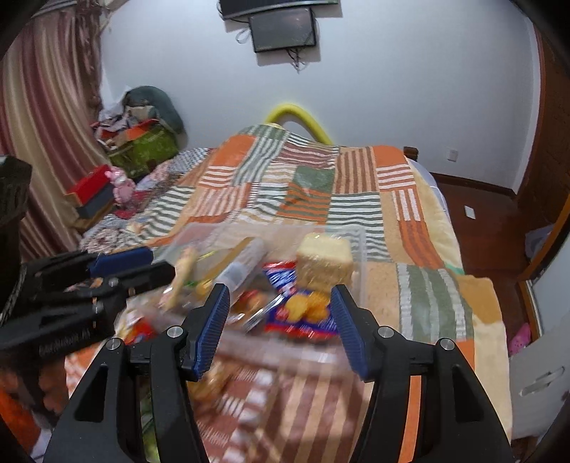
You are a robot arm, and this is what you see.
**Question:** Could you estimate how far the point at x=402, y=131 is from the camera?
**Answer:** Around 124.3 cm

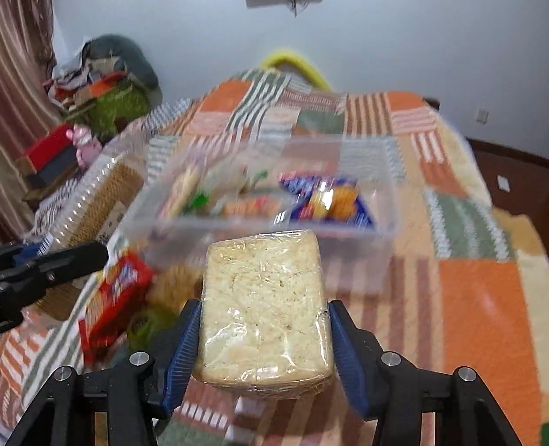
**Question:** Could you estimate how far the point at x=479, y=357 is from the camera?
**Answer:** Around 14.4 cm

